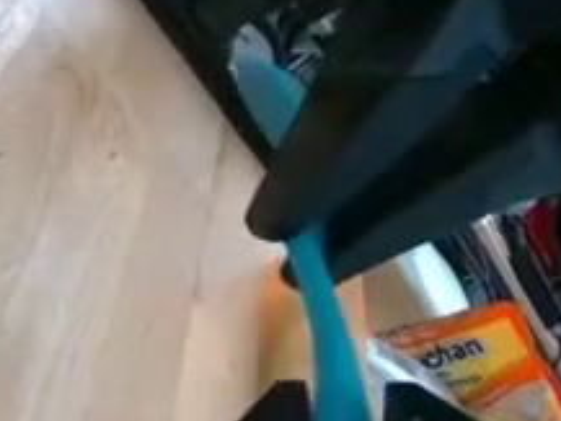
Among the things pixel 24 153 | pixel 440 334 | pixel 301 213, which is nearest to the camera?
pixel 301 213

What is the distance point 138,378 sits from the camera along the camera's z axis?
34.4cm

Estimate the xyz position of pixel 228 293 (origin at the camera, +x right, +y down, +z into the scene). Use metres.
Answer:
(-0.029, 0.046, 0.461)

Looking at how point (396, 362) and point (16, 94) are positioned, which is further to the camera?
point (396, 362)

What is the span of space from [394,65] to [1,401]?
0.18 m

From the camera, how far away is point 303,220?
0.14m

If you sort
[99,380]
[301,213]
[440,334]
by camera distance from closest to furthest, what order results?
1. [301,213]
2. [99,380]
3. [440,334]

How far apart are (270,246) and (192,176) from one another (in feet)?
0.29

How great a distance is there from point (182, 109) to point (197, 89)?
0.164ft

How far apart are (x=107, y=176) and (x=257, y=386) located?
135mm

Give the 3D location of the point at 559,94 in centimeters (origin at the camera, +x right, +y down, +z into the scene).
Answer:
(5.5, -2.3, 16.8)

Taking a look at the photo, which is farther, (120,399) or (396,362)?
(396,362)

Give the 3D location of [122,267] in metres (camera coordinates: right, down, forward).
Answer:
(-0.071, 0.026, 0.373)

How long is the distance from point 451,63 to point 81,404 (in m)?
0.21

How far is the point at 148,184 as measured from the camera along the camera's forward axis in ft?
1.43

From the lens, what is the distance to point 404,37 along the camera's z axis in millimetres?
155

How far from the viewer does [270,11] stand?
0.57 metres

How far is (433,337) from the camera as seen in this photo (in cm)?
51.7

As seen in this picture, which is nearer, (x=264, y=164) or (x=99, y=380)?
(x=99, y=380)

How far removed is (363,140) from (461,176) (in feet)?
0.07

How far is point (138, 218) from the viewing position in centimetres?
41.1

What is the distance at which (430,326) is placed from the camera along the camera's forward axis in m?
0.52

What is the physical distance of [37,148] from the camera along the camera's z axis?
35.9 cm
